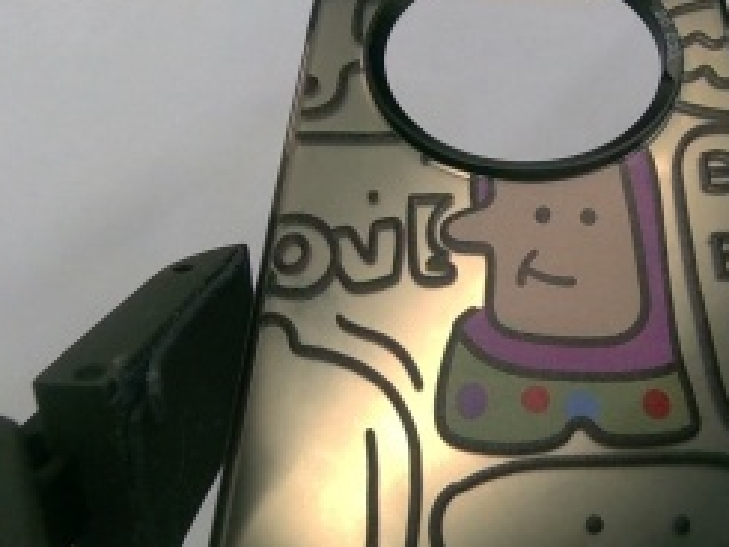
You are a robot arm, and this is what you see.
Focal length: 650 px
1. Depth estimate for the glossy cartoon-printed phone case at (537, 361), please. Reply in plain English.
From the lens, the glossy cartoon-printed phone case at (537, 361) is about 0.078 meters away.
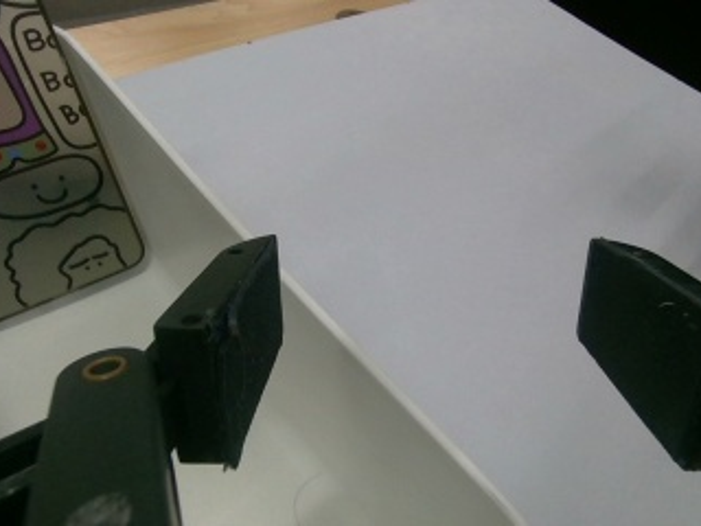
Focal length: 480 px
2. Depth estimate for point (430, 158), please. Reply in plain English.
From the lens, point (430, 158) is about 0.352 meters away.
